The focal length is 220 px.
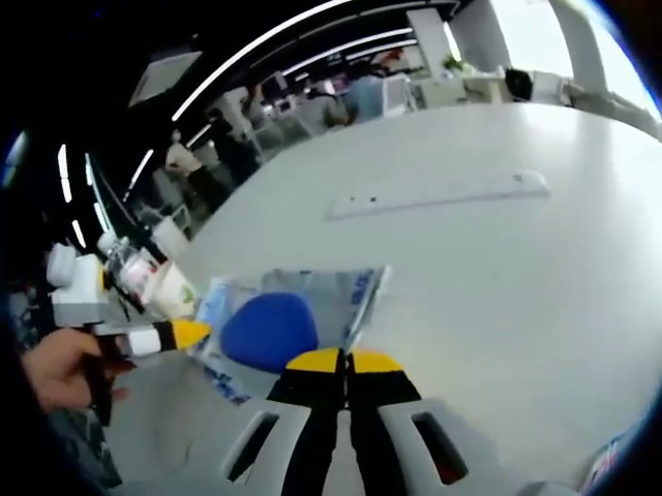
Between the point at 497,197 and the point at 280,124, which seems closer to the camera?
the point at 497,197

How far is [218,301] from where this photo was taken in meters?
0.223

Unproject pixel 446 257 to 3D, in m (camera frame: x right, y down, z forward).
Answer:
(0.090, 0.005, 0.173)

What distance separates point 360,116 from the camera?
1.668 m

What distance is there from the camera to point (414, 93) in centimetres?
212.7

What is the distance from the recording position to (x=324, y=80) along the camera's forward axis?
2.399 m

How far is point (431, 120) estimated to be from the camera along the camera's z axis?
0.475m

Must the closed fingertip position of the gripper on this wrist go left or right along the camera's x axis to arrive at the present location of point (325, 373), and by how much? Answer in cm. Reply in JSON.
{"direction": "left", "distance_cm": 1.8}

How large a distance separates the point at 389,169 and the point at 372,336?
26.9cm

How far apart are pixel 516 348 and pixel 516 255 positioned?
82mm

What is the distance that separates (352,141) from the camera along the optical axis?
54.6cm

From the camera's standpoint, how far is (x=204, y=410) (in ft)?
0.456

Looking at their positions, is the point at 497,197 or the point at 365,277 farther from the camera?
the point at 497,197

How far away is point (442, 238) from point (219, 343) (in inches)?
9.50

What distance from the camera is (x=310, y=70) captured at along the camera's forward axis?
2318mm

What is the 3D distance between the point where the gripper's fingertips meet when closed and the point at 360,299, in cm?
3.9

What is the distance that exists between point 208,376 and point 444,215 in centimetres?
29.7

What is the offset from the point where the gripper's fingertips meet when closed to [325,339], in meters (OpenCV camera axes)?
(-0.023, 0.008, 0.023)

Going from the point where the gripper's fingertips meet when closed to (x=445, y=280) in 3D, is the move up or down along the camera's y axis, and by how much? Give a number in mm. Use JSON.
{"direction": "up", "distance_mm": 33}

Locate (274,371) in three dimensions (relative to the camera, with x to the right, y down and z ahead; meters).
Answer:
(-0.050, 0.091, 0.144)

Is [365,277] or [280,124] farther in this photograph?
[280,124]

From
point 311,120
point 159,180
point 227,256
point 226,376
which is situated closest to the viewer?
point 226,376

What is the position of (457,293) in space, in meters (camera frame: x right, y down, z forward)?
(0.087, 0.032, 0.146)

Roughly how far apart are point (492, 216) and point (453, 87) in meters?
2.945

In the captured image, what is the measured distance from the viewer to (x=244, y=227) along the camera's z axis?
39.0 cm

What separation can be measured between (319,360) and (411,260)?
126mm

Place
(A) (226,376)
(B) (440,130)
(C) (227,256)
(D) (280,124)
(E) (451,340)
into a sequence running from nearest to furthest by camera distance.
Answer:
(E) (451,340)
(A) (226,376)
(C) (227,256)
(B) (440,130)
(D) (280,124)
